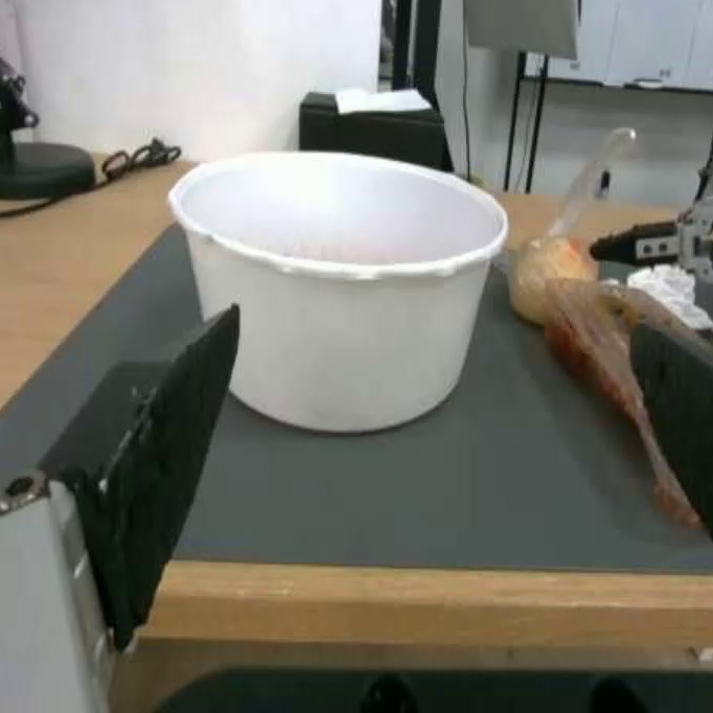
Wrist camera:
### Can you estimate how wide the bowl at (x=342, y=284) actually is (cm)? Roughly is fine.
~18 cm

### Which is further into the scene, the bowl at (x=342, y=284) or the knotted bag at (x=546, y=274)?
The knotted bag

